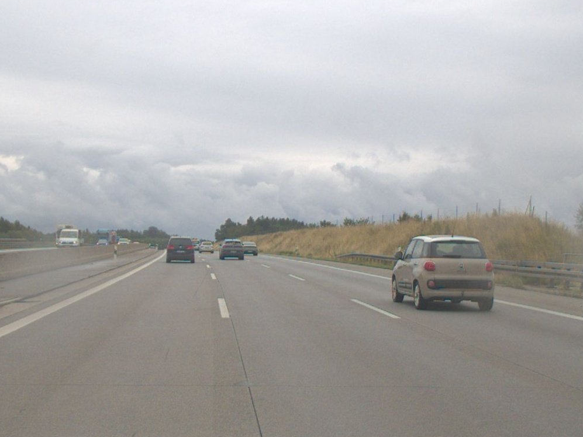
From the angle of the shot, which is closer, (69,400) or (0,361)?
(69,400)

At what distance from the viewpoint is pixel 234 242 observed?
244 feet

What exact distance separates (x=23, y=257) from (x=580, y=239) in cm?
3330

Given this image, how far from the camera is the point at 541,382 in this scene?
10597 millimetres

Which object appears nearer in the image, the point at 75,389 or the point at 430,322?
the point at 75,389

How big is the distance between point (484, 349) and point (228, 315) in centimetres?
687

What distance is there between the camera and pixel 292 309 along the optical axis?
20828mm

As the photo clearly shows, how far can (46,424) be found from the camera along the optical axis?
7.76 metres

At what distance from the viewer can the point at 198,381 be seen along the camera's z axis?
10.2m

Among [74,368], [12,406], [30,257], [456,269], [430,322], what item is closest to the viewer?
[12,406]

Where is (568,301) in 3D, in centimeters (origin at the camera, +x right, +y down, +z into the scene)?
(747, 214, 2580)

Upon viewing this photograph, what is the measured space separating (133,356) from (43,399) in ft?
11.2

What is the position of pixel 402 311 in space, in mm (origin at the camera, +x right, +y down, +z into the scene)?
(2472, 1979, 21239)

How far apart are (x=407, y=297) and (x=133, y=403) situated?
14.9m

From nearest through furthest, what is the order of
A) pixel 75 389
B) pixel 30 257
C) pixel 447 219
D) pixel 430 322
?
pixel 75 389 < pixel 430 322 < pixel 30 257 < pixel 447 219

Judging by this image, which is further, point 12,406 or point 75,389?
point 75,389

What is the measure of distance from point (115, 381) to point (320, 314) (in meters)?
10.2

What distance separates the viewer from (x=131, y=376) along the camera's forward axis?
416 inches

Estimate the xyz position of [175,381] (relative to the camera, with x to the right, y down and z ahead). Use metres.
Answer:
(-1.25, 1.68, 10.16)

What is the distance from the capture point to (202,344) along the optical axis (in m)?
14.0

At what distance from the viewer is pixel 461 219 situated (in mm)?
70298

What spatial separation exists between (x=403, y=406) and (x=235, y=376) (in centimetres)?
243

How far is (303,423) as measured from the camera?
25.9ft
